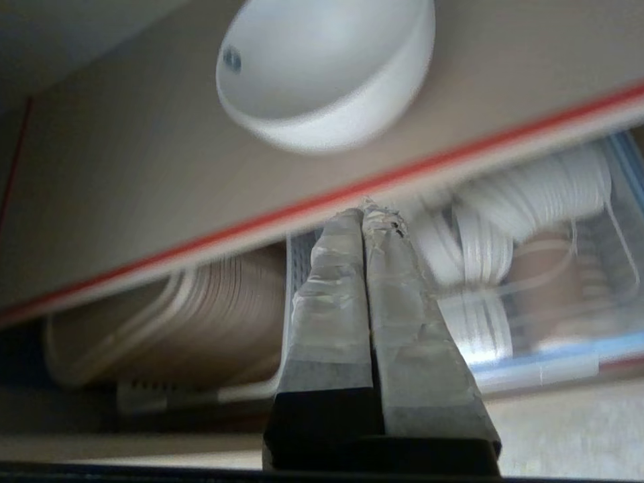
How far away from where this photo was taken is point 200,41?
1.235ft

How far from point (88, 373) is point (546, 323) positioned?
0.45 metres

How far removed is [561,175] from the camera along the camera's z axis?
0.40 meters

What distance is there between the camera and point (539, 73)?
0.22 m

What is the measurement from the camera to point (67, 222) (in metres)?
0.38

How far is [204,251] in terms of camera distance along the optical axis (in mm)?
290

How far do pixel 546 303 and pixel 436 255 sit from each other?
10.5 cm

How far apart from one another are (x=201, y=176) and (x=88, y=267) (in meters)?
0.12

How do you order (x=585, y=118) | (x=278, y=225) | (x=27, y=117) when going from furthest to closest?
(x=27, y=117) → (x=278, y=225) → (x=585, y=118)

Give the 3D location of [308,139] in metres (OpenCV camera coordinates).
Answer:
(-0.007, -0.050, 0.214)

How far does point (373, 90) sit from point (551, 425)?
56.1cm

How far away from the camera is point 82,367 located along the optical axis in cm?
45.3

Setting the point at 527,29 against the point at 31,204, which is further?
the point at 31,204

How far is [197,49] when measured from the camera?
1.231 ft

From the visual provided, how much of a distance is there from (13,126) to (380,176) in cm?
46.3

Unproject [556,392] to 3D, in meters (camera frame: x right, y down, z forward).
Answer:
(0.257, 0.165, 0.468)

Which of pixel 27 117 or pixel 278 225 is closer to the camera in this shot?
pixel 278 225

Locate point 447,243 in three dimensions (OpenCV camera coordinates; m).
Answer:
(0.122, 0.002, 0.420)

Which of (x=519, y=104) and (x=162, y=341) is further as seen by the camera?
(x=162, y=341)

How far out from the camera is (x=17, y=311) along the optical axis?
36.7 centimetres

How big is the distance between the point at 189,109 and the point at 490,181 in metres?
0.29

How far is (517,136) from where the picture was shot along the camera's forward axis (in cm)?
21.3

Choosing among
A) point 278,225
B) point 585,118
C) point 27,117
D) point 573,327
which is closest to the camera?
point 585,118
